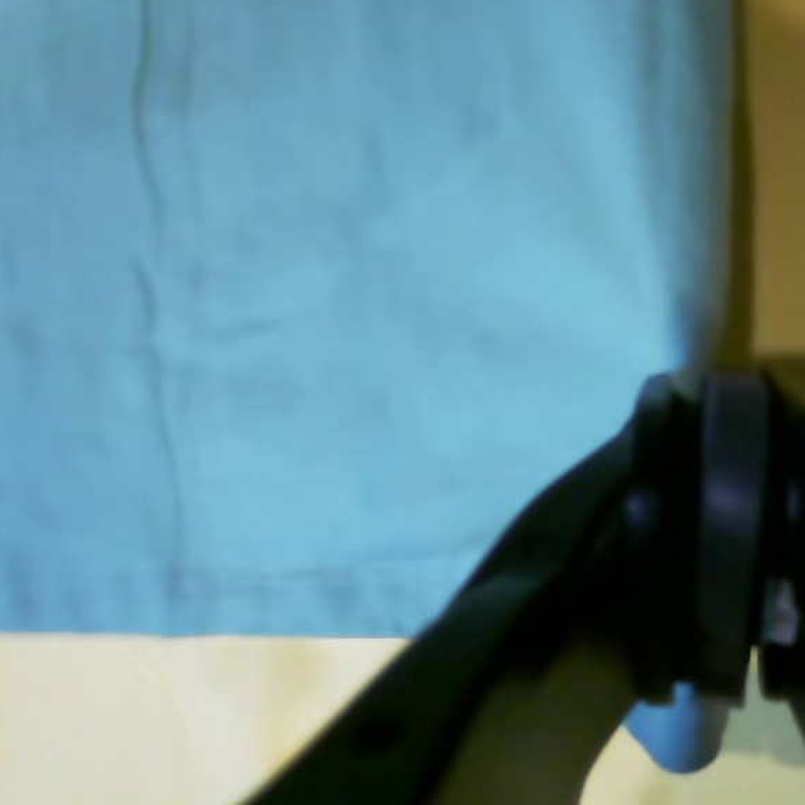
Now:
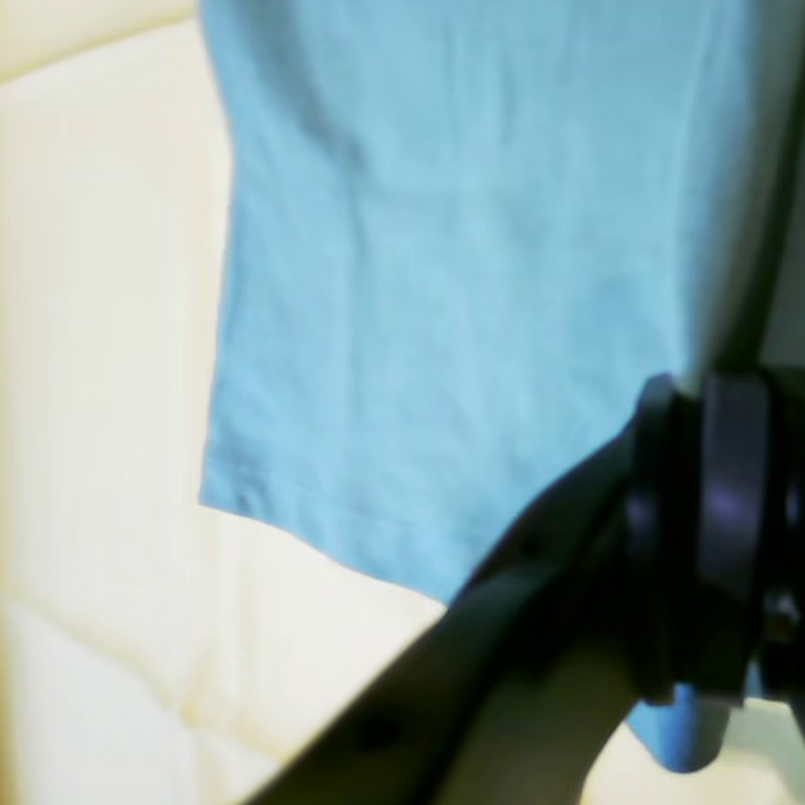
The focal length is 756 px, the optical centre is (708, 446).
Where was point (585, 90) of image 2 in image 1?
[259, 235]
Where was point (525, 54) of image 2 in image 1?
[207, 212]
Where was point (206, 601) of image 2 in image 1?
out of view
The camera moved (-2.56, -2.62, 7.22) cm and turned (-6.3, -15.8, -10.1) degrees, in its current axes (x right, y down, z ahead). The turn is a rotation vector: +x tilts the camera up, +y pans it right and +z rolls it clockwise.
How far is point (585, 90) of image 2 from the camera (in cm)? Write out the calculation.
In image 1: (259, 235)
Lens distortion: small
Corrected for the turn = (259, 235) rotated by (6.3, 15.8, 10.1) degrees = (540, 116)
Shift in x = 540 - 585 = -45 px
Pixels from centre = 540 - 708 = -168 px
Depth = (focal length × move right - pixels from centre × move ahead) / shift = (756 × (-2.56) - (-168) × 7.22) / (-45) = (-1935.36 - (-1212.96)) / (-45) = -722.4 / (-45) = 16.1 cm
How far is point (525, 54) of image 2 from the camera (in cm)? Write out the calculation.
In image 1: (207, 212)
Lens distortion: small
Corrected for the turn = (207, 212) rotated by (6.3, 15.8, 10.1) degrees = (500, 91)
Shift in y = 91 - 54 = 37 px
Pixels from centre = 91 - 446 = -355 px
Depth = (focal length × move down - pixels from centre × move ahead) / shift = (756 × (-2.62) - (-355) × 7.22) / 37 = (-1980.72 - (-2563.1)) / 37 = 582.38 / 37 = 15.7 cm
